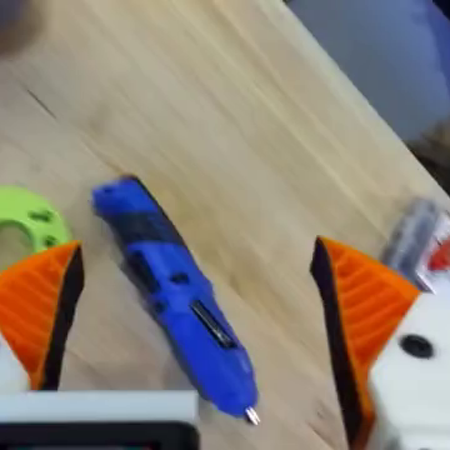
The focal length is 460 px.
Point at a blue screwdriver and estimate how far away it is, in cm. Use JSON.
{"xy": [175, 285], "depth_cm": 34.3}
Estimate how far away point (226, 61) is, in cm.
47.5
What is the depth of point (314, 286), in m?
0.45
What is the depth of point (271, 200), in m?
0.46
